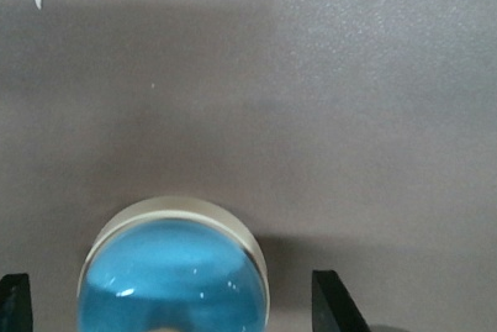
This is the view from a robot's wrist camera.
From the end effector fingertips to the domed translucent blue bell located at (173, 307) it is 33 mm.
